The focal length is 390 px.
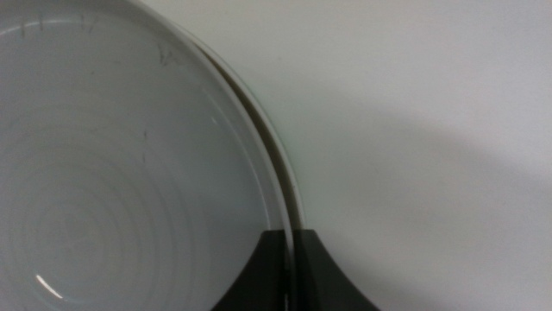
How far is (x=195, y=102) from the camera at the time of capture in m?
0.132

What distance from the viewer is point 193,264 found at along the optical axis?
0.455 feet

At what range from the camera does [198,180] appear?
0.443 feet

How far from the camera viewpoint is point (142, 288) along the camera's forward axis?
0.143 meters

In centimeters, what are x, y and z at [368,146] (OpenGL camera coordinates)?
(3.7, 0.4, -14.6)

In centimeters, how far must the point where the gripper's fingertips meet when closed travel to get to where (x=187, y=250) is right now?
4.2

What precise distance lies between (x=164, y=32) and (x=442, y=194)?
4.79 inches

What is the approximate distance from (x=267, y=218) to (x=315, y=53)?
0.063 m

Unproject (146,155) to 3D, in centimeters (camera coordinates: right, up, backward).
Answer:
(-4.3, 0.1, -13.6)

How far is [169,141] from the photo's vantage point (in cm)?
13.5

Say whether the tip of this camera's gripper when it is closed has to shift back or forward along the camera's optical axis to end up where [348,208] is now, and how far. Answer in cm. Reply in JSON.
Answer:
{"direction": "forward", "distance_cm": 3.0}

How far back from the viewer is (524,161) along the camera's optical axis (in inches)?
5.53

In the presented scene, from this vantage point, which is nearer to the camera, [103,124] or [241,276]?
[241,276]

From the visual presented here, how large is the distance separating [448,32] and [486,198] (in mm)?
61

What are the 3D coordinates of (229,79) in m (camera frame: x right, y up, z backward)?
(-0.015, 0.030, -0.150)

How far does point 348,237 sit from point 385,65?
6.6cm

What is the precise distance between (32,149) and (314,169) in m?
0.104

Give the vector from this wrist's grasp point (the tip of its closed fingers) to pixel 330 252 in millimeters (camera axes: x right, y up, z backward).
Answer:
(16, -5, -32)

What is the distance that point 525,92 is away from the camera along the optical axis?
5.44 inches

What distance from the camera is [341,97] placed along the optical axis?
145 mm

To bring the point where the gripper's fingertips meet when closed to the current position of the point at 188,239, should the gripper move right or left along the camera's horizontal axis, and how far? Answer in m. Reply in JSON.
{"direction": "left", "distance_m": 0.036}

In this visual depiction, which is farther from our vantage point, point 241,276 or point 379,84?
point 379,84

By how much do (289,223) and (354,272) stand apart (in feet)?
0.104

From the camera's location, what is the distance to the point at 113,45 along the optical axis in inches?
5.24

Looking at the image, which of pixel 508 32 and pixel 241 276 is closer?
pixel 241 276
